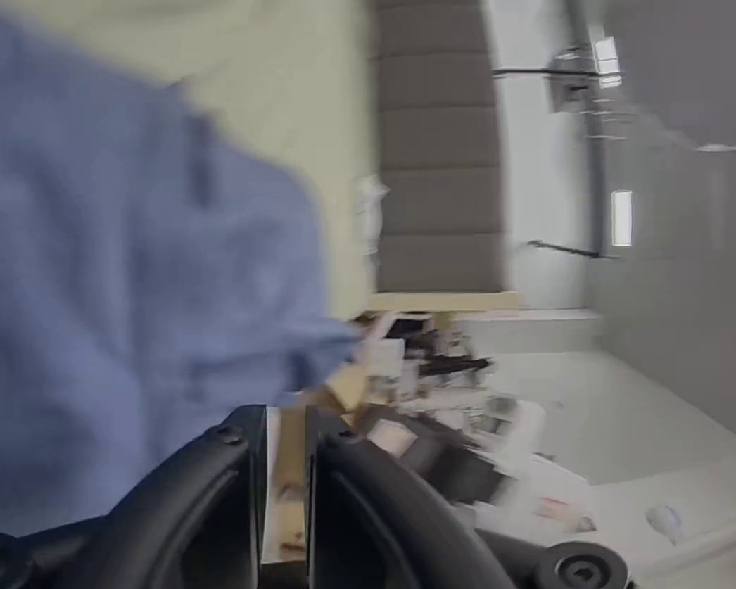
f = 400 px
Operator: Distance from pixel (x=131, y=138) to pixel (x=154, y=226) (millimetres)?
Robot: ~38 mm
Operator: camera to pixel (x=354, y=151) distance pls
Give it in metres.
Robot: 0.687 m.
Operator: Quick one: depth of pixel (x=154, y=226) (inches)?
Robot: Close to 5.8 in.
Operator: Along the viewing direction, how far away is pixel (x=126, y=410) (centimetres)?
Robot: 13.6 cm or so.
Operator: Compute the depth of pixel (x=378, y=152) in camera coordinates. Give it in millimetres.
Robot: I'd estimate 994 mm.
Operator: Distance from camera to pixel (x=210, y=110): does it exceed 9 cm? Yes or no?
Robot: yes
